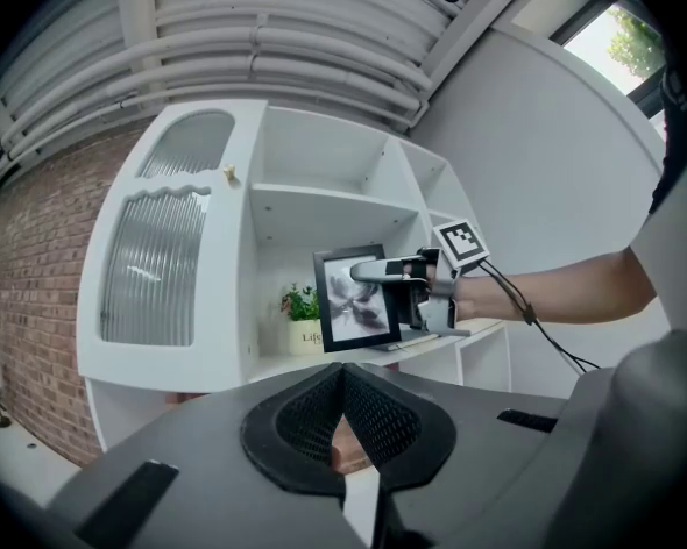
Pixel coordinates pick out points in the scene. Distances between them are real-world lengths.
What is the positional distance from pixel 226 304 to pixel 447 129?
145.1 cm

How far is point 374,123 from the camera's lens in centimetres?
106.1

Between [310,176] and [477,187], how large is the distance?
881 mm

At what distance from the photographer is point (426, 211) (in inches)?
16.78

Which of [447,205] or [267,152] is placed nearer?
[267,152]

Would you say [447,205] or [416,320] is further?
[447,205]

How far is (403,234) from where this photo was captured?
474 millimetres

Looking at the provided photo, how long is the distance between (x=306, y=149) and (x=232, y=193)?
0.40 m

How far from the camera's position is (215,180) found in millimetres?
234

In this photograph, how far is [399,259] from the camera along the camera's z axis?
0.23m

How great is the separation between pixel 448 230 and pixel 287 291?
0.40 meters

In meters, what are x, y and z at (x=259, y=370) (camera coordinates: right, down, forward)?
(-0.133, 0.153, 0.241)

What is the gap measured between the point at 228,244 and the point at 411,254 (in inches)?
16.18

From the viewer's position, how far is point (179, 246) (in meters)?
0.20

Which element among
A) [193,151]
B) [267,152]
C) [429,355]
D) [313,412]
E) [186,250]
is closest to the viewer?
[313,412]

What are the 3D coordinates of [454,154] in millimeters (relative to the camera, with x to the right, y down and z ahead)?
(689, -743, 866)

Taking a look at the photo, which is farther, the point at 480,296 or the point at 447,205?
the point at 447,205

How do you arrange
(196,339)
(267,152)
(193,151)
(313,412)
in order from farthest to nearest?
(267,152) > (193,151) > (196,339) > (313,412)

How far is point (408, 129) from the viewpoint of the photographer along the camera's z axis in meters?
1.16

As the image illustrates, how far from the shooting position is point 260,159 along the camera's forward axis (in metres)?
0.39

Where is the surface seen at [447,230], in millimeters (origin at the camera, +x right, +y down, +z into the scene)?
(133, -56, 204)

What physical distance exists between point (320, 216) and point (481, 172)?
3.189ft

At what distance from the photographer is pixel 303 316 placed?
0.39 meters
